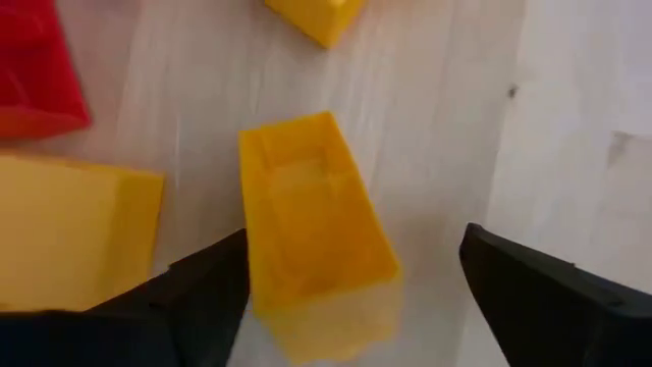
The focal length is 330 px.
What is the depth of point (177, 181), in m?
0.118
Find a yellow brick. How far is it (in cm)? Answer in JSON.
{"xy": [322, 16], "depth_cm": 10.3}
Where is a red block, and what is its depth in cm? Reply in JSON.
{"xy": [44, 111], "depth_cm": 9.9}
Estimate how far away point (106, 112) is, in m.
0.116
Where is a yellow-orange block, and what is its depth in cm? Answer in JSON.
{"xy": [324, 268], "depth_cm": 8.1}
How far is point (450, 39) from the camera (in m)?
0.127
